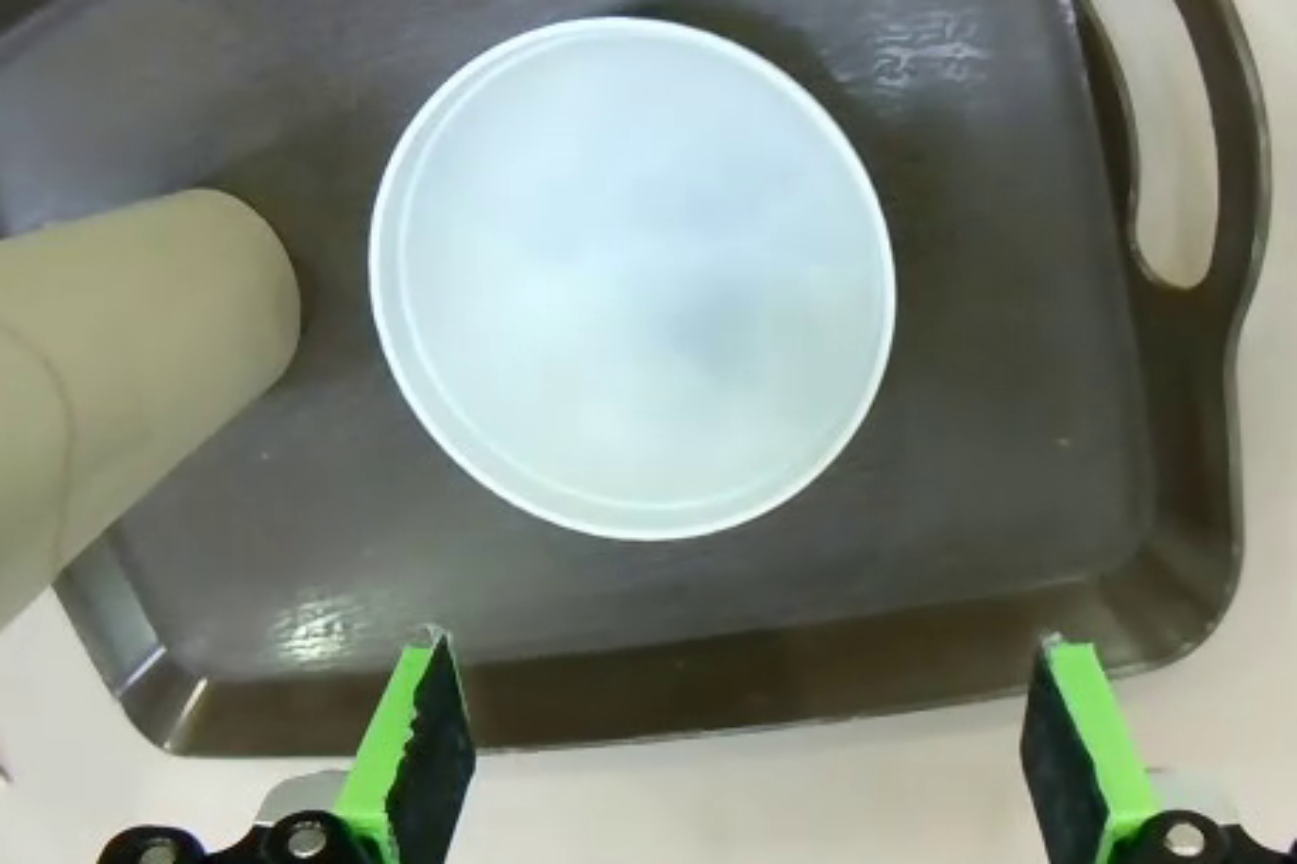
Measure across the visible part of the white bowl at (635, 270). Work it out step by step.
Physical size ~ 11.3 cm
Edges: (372, 277), (893, 277)
Apparent size = 893 - 372 = 521 px
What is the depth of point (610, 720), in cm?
29.8
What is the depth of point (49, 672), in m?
0.383
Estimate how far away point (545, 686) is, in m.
0.312
